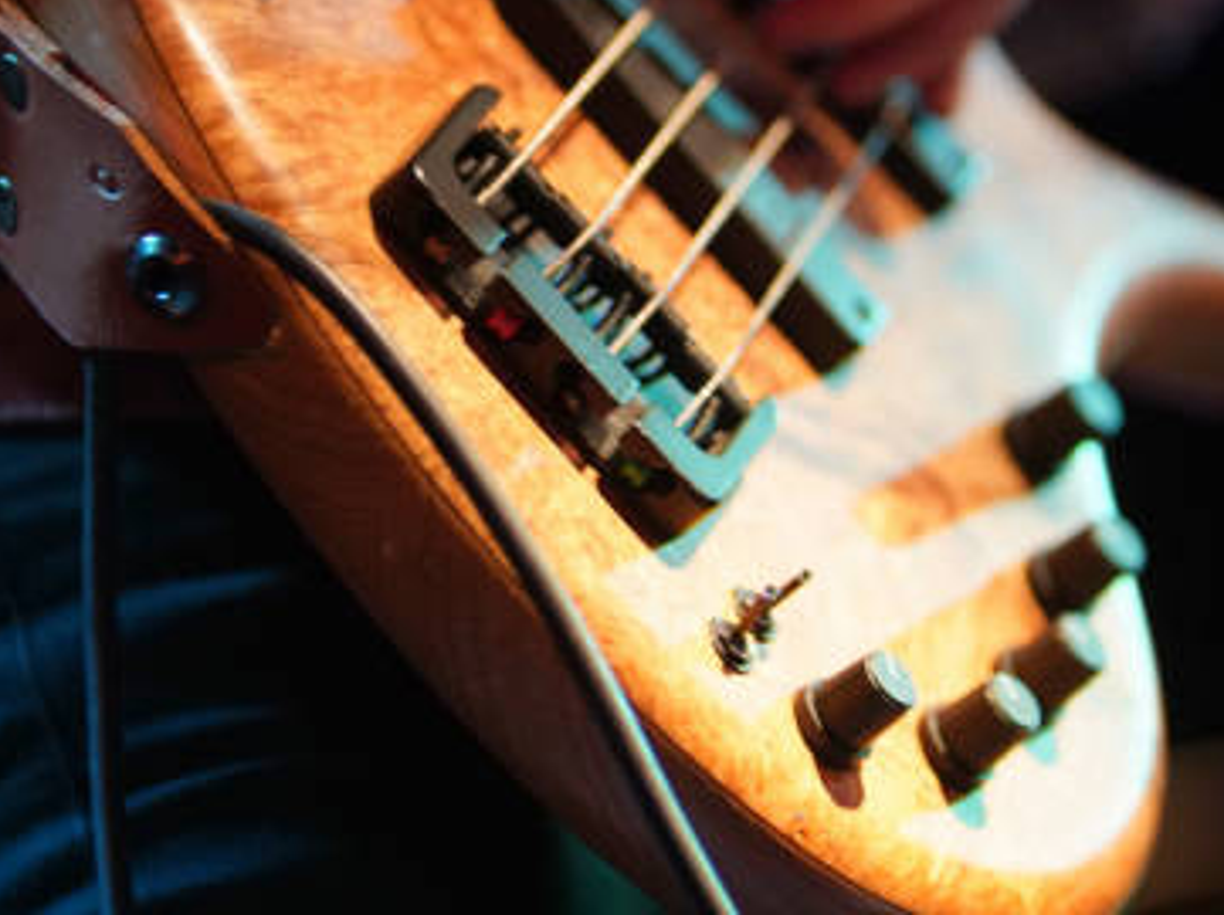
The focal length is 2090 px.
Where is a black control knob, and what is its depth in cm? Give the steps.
Location: (852, 706)
Opposite edges: (808, 743), (903, 669)
Span in pixels = sqrt((903 - 808)**2 + (743 - 669)**2) = 120 px
Physical span ~ 1.8 cm
Distance = focal length * physical span / span in pixels = 2090 * 1.8 / 120 = 31.4 cm
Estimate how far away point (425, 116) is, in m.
0.34
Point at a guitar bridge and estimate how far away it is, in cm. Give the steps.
Location: (564, 316)
Opposite edges: (418, 154), (727, 493)
Span in pixels = sqrt((727 - 418)**2 + (493 - 154)**2) = 459 px
Physical span ~ 7.1 cm
Distance = focal length * physical span / span in pixels = 2090 * 7.1 / 459 = 32.3 cm
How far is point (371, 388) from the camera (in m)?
0.30
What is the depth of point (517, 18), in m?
0.36
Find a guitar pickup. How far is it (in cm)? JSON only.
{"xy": [700, 150], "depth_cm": 37.6}
